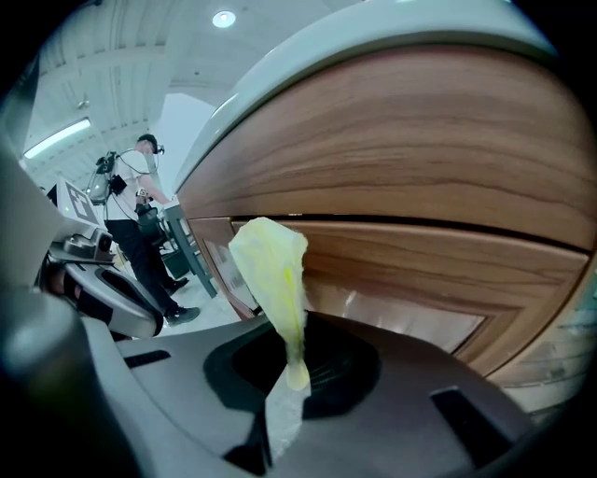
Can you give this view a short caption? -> A fisheye wrist-camera view of a crumpled yellow and white item in front of wood-grain cabinetry.
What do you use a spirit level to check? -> Whether a surface is level or plumb.
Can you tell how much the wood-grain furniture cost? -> No, I can't tell its price from the photo.
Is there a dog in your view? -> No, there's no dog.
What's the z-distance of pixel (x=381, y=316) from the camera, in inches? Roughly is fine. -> ~3 inches
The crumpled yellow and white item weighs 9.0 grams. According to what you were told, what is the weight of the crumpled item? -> It weighs 9.0 grams.
